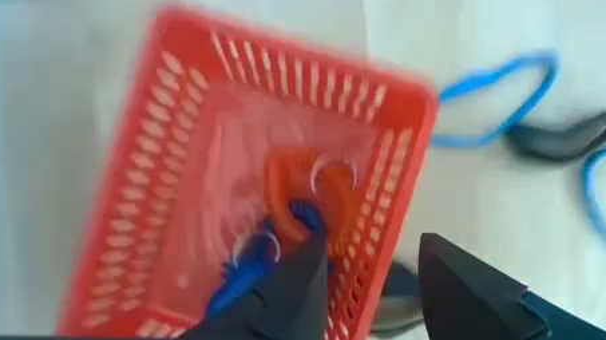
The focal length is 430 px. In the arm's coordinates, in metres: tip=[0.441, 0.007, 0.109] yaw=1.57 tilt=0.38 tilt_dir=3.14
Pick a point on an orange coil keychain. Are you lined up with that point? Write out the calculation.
Orange coil keychain: pixel (308, 178)
Spot straight below the gripper: (354, 225)
Error right in the image ≈ -0.022 m
Error up in the image ≈ 0.021 m
Image right, in the arm's axes = (cos(yaw), sin(yaw)) = (cos(1.57), sin(1.57)) = (0.001, 1.000)
Image up, in the arm's axes = (-sin(yaw), cos(yaw)) = (-1.000, 0.001)
Move = error right * image right + error up * image up = -0.022 * (0.001, 1.000) + 0.021 * (-1.000, 0.001) = (-0.021, -0.022) m
Target = tip + move = (0.441, 0.007) + (-0.021, -0.022) = (0.420, -0.015) m
Length of the move = sqrt((-0.021)^2 + (-0.022)^2) = 0.030 m
Lined up (within 0.02 m)? 0.030 >= 0.02, so no
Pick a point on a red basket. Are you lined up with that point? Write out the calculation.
Red basket: pixel (240, 93)
Spot straight below the gripper: (354, 225)
Error right in the image ≈ -0.057 m
Error up in the image ≈ 0.064 m
Image right, in the arm's axes = (cos(yaw), sin(yaw)) = (cos(1.57), sin(1.57)) = (0.001, 1.000)
Image up, in the arm's axes = (-sin(yaw), cos(yaw)) = (-1.000, 0.001)
Move = error right * image right + error up * image up = -0.057 * (0.001, 1.000) + 0.064 * (-1.000, 0.001) = (-0.064, -0.057) m
Target = tip + move = (0.441, 0.007) + (-0.064, -0.057) = (0.377, -0.050) m
Length of the move = sqrt((-0.064)^2 + (-0.057)^2) = 0.086 m
Lined up (within 0.02 m)? 0.086 >= 0.02, so no
